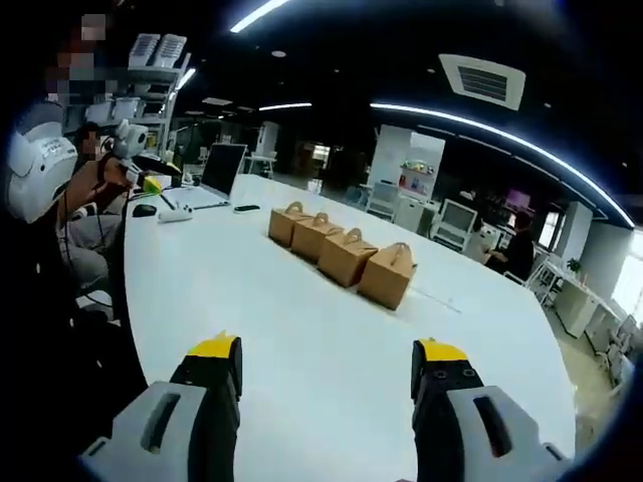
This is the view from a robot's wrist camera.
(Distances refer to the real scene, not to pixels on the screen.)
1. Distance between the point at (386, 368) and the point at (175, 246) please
Approx. 53.2 cm.
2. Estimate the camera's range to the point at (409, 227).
Approx. 312.9 cm.
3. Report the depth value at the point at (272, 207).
Approx. 94.4 cm.
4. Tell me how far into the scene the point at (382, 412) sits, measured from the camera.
Approx. 19.9 cm.
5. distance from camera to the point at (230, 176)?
Approx. 82.1 cm.
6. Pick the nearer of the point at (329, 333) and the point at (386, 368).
The point at (386, 368).
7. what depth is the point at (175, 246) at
Approx. 44.0 cm.
